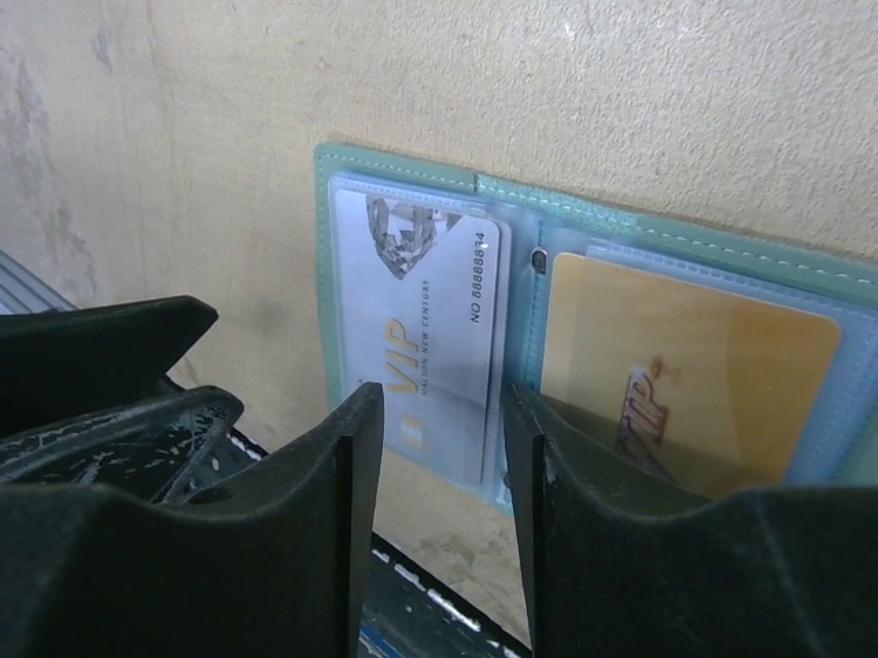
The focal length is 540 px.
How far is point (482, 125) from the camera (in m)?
0.13
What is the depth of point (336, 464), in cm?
9.2
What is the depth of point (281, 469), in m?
0.09
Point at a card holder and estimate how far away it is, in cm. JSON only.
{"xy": [803, 291], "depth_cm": 9.6}
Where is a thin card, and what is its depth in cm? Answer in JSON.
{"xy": [419, 259], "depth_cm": 14.9}
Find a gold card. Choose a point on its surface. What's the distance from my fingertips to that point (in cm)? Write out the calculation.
Where the fingertips would meet: at (443, 393), depth: about 15.0 cm
Gold card: at (696, 380), depth: about 11.2 cm
Forward = object depth - fingertip depth = 11.2 - 15.0 = -3.8 cm
Right of the fingertips: about 5.3 cm
Down from the fingertips: about -0.7 cm
Straight-line distance = sqrt(forward^2 + right^2 + down^2) = sqrt((-3.8)^2 + 5.3^2 + (-0.7)^2) = 6.6 cm
